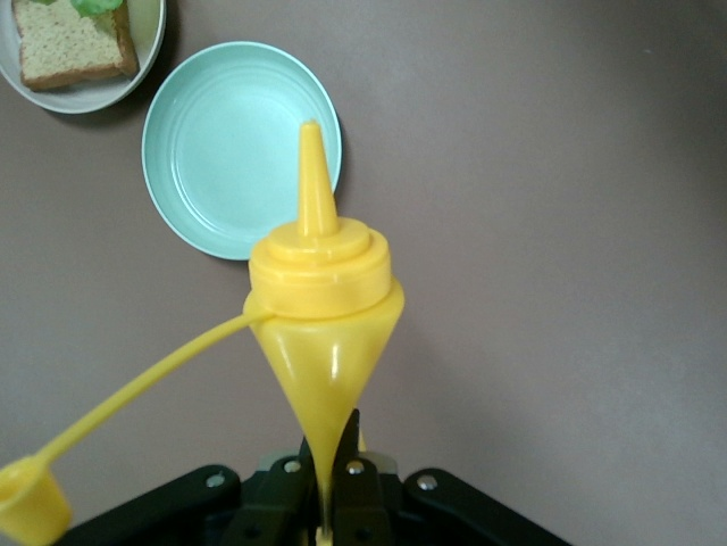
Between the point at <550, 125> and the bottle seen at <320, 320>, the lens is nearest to the bottle seen at <320, 320>.
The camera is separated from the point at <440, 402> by 0.42 m.
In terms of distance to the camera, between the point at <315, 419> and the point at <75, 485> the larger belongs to the point at <75, 485>.
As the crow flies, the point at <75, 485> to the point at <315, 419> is 0.55 m.
